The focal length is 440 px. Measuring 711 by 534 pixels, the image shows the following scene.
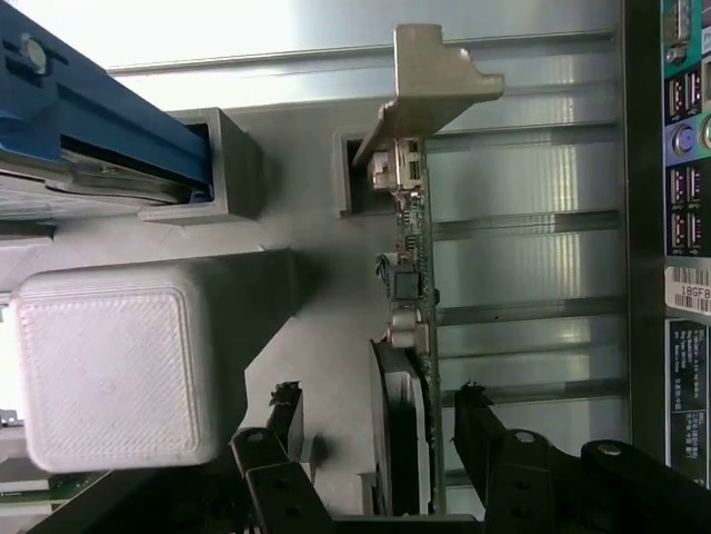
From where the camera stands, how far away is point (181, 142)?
0.136 meters

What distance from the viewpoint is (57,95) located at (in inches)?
3.07

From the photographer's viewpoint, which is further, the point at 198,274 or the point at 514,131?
the point at 514,131

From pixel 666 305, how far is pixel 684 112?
0.078m

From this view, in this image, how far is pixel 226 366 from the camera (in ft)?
0.215

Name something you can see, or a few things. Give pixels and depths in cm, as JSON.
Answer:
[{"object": "round fan", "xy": [391, 427], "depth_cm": 12.6}, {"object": "gpu", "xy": [412, 278], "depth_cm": 12.5}]

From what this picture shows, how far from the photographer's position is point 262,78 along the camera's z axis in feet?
0.643

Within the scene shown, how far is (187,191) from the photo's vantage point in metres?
0.155

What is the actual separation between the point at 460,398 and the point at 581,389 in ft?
0.304

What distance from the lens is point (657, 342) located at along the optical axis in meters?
0.187

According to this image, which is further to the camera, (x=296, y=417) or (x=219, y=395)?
(x=296, y=417)

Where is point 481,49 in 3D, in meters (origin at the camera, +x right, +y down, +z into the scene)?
(0.056, -0.099, 0.192)

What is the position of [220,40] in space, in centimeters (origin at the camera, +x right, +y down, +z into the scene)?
(-6.0, -10.4, 19.5)

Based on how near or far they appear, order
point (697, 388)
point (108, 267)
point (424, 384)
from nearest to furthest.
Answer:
point (108, 267) → point (424, 384) → point (697, 388)

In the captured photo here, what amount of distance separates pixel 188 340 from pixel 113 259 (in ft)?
0.543

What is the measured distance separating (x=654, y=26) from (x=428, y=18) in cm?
9.1

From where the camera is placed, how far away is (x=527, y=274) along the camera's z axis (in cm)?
20.0

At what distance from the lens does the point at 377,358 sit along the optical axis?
0.140 m
